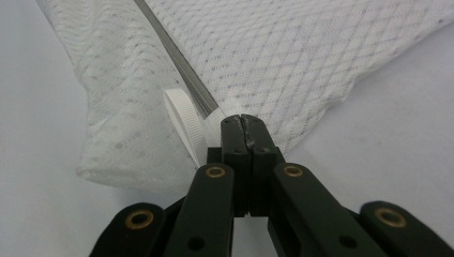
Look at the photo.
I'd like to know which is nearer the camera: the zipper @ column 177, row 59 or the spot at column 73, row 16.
The zipper @ column 177, row 59.
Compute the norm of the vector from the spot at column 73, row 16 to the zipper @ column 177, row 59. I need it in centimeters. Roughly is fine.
~10 cm
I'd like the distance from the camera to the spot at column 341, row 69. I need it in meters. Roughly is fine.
Around 0.12 m.
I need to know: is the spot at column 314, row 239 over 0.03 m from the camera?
Yes.
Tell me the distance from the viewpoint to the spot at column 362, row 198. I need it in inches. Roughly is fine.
The depth is 4 in.
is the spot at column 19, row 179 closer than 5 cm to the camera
No.
